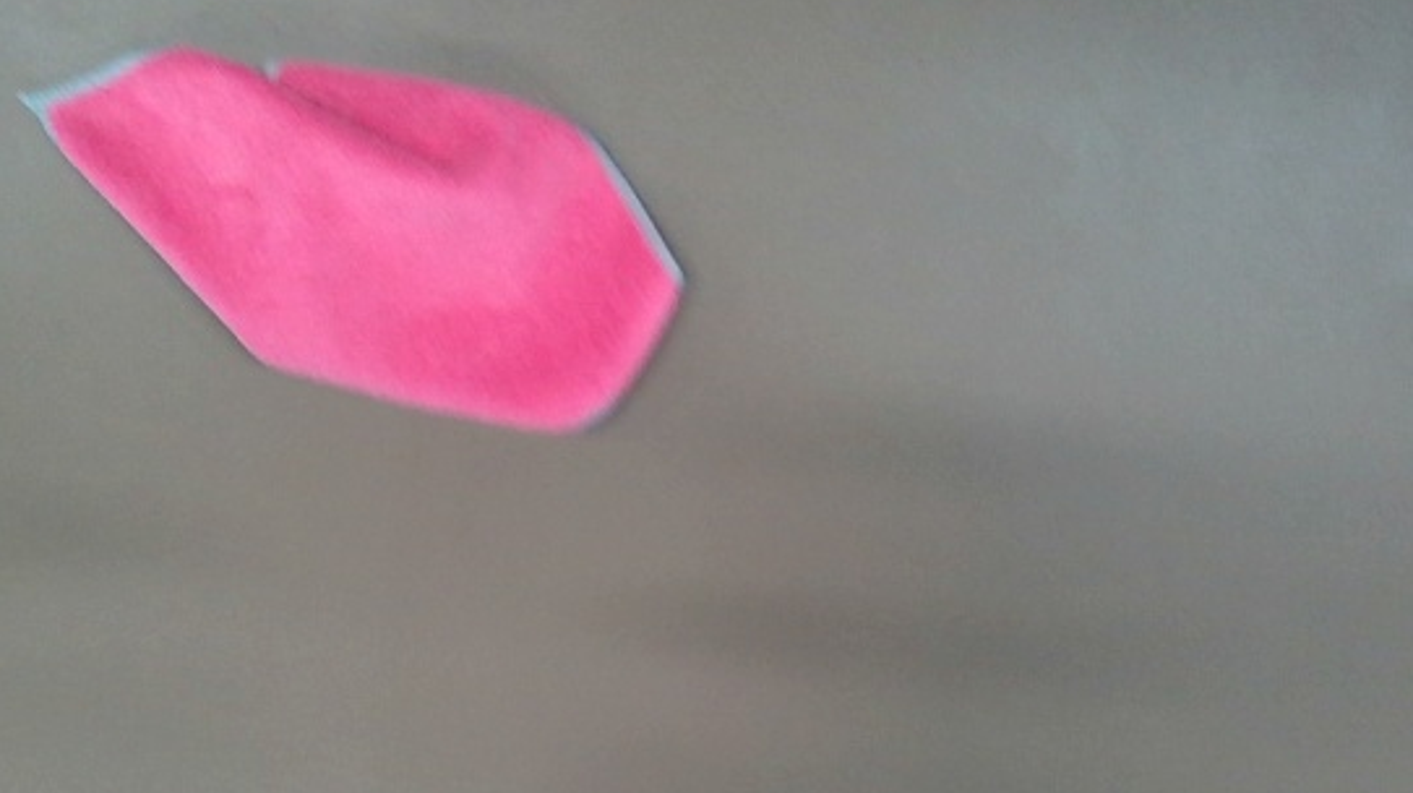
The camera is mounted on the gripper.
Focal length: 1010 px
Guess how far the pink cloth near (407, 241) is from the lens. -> about 46.2 centimetres
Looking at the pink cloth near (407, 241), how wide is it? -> about 14.0 centimetres
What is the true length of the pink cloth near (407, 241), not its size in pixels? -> about 27.7 centimetres
